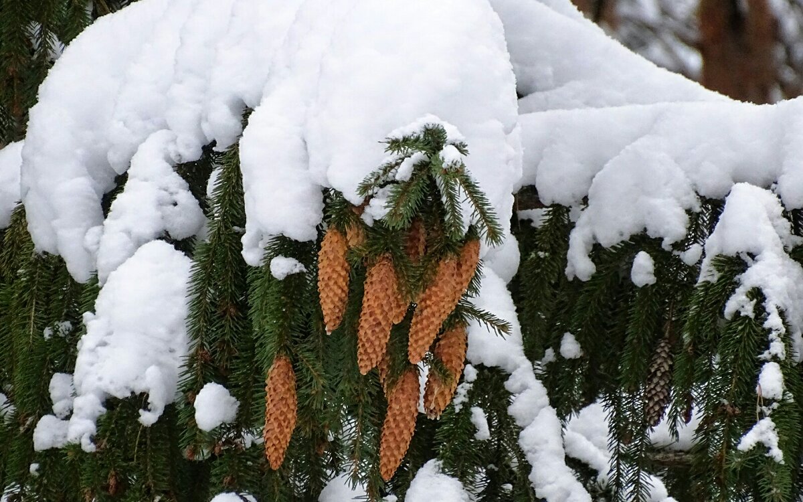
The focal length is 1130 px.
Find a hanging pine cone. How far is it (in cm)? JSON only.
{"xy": [378, 313], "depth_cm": 112.7}
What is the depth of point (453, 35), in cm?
123.4
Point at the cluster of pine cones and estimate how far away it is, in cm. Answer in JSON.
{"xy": [377, 337], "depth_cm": 112.5}
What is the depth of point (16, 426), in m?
1.556
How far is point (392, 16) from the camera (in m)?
1.262
